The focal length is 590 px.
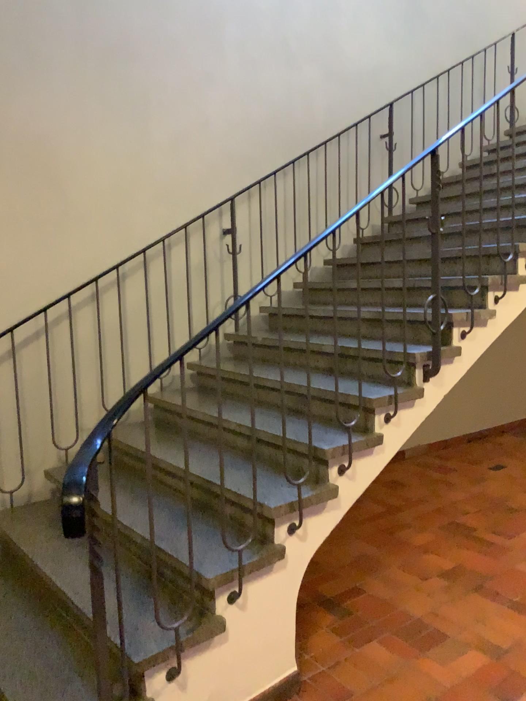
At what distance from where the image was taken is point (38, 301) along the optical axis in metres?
3.37

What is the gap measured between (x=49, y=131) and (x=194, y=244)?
3.65 feet

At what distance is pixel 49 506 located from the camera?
10.1 ft

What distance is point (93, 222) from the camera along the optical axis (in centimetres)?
353

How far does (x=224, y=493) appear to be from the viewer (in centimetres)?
240

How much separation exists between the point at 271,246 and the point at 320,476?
2304 millimetres

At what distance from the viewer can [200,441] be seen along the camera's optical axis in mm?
2980

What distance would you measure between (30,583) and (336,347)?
1.78m

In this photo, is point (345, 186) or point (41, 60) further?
point (345, 186)

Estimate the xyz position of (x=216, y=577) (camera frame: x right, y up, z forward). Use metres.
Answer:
(-0.16, -0.82, 2.05)

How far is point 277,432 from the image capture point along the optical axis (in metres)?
2.83

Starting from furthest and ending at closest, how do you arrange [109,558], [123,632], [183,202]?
[183,202]
[123,632]
[109,558]

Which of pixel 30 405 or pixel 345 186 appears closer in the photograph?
pixel 30 405

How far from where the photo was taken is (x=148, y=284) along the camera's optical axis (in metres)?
3.77

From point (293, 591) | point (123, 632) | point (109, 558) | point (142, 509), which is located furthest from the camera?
point (142, 509)

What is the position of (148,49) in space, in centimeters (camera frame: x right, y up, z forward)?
(-71, 183, 365)

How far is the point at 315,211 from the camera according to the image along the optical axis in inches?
180

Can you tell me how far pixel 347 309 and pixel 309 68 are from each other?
90.1 inches

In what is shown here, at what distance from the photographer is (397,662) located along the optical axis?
2.51 meters

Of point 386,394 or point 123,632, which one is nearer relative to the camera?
point 123,632

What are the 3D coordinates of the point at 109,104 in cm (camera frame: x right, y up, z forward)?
(-92, 144, 354)

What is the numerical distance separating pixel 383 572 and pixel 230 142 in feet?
9.65

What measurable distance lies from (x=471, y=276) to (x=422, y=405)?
79 centimetres
